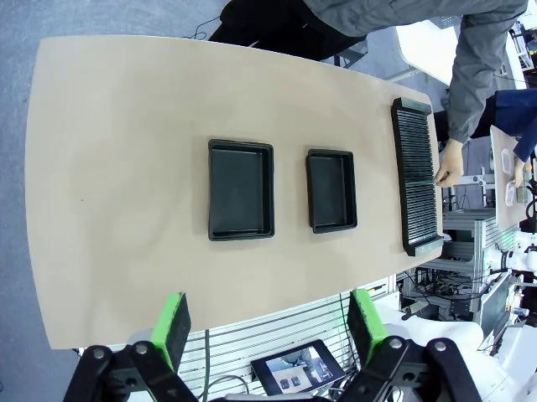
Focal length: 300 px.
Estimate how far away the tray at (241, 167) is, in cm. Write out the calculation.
Physical size ~ 12.7 cm
Opposite edges: (210, 190), (273, 190)
Size in pixels = 273 - 210 = 63 px
Distance from the camera = focal length * physical size / size in pixels = 300 * 12.7 / 63 = 60.5 cm
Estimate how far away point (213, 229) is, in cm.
57.9
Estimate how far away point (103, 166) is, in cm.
47.8
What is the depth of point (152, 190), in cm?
52.3
